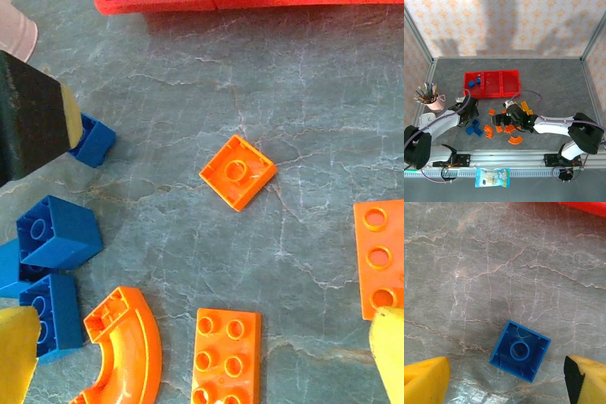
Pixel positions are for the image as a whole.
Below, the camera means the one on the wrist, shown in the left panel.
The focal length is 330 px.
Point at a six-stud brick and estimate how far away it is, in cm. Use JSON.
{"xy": [227, 349], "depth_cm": 15.6}
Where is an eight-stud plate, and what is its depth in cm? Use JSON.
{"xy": [401, 257], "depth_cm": 12.7}
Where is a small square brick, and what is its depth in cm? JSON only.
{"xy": [238, 172], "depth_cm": 18.4}
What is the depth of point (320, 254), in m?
0.16
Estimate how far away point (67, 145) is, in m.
0.18
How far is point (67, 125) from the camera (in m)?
0.18
